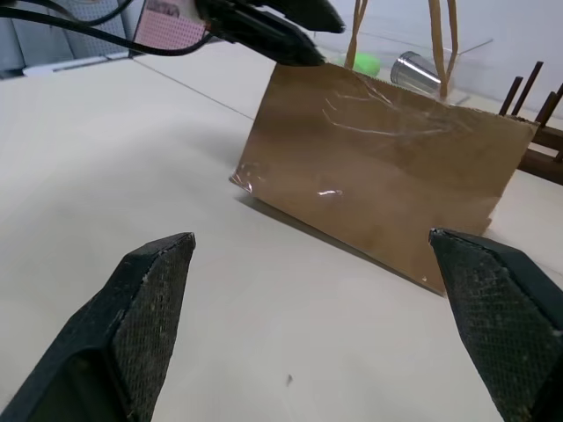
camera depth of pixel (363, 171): 26.8 cm.
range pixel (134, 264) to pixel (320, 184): 22.2 cm.
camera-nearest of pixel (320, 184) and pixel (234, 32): Pixel (234, 32).
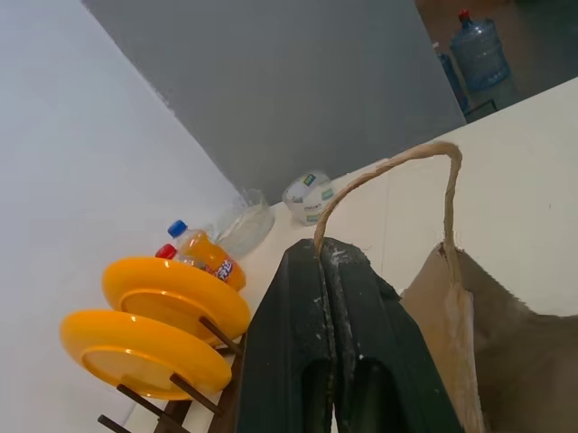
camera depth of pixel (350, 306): 6.4 cm.
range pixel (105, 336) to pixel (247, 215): 39.9 cm.
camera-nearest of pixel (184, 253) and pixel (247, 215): Pixel (184, 253).
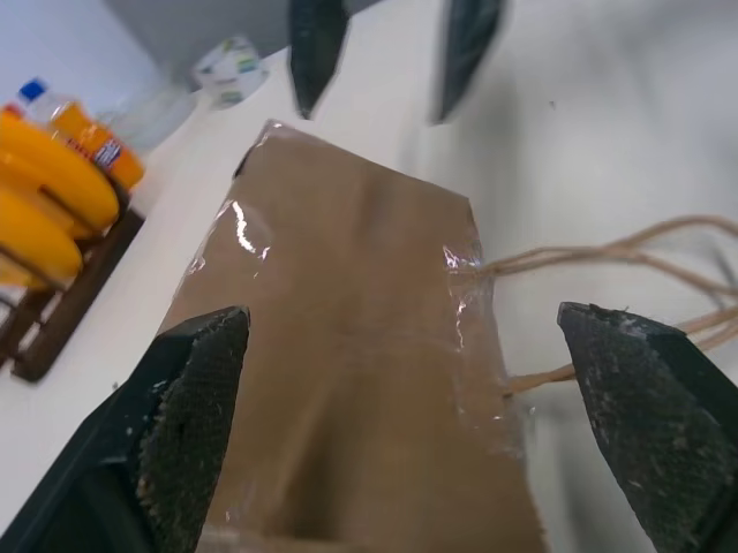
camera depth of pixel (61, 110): 52.8 cm.
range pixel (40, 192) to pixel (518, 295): 44.8 cm.
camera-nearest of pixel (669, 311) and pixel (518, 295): Pixel (669, 311).
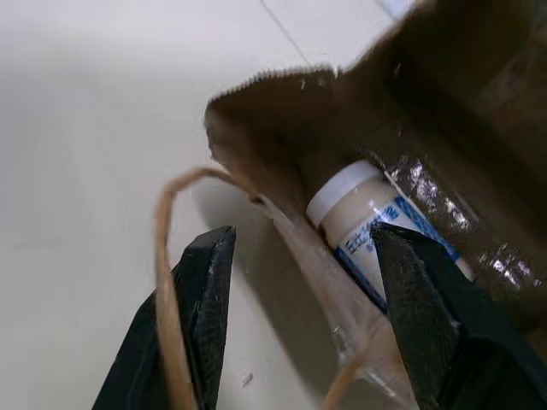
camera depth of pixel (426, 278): 6.7 cm.
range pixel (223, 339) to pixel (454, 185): 19.0 cm.
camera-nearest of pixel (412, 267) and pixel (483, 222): Pixel (412, 267).
